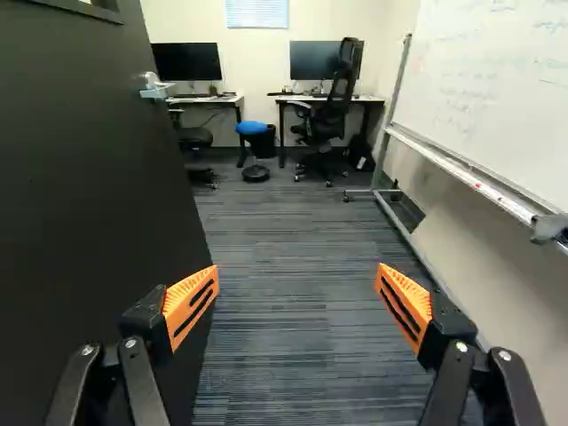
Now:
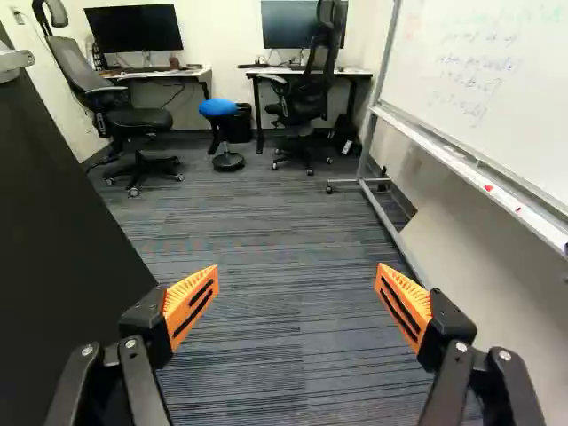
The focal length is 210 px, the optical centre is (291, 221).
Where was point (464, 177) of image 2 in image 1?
[460, 179]
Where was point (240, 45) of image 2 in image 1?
[269, 77]
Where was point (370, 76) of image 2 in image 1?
[383, 102]
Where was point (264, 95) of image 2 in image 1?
[288, 118]
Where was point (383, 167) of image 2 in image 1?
[395, 180]
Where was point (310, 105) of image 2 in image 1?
[330, 126]
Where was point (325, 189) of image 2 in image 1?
[342, 198]
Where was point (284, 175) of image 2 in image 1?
[305, 185]
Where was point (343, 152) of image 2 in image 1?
[358, 167]
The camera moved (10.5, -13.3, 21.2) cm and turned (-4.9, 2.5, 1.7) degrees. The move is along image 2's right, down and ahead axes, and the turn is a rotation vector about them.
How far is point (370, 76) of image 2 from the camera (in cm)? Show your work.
In image 1: (383, 102)
Lens distortion: small
With the camera's turn undone = (383, 102) rotated by (4.9, -2.5, -1.7) degrees = (373, 77)
Disparity in x = 373 − 370 = 3 px, too small to triangulate
Depth by eye ≈ 204.2 cm
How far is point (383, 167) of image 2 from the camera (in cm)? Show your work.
In image 1: (395, 180)
Lens distortion: small
With the camera's turn undone = (395, 180) rotated by (4.9, -2.5, -1.7) degrees = (384, 159)
Disparity in y = 159 − 167 = -8 px, too small to triangulate
Depth by eye ≈ 190.1 cm
